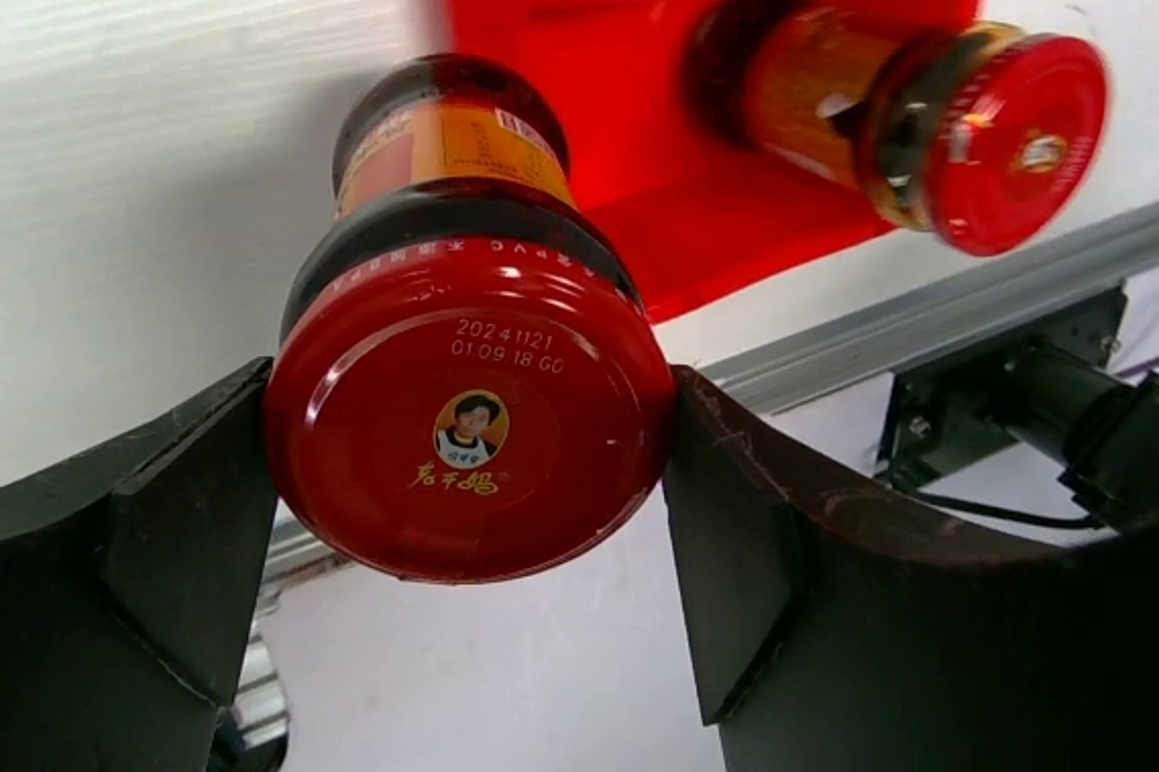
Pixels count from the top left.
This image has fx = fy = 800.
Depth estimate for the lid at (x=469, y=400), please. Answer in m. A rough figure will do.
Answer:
I'd say 0.12m.
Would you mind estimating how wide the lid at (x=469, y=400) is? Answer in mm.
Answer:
roughly 64mm
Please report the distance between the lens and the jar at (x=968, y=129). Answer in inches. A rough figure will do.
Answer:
It's 8in away.
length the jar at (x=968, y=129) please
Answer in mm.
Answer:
Looks like 140mm.
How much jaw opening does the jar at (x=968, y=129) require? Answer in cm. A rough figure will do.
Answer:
6cm, roughly.
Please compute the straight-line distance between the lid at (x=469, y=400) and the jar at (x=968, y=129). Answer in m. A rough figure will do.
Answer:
Roughly 0.17m.
